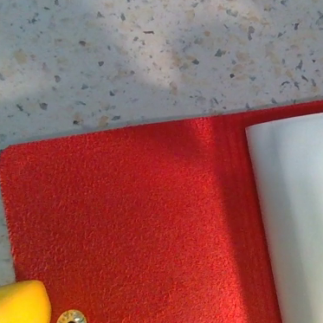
TCP line-up move for the card holder near [149, 232]: Left by 2.0 centimeters, up by 1.2 centimeters
measured depth of the card holder near [149, 232]: 10.3 centimeters
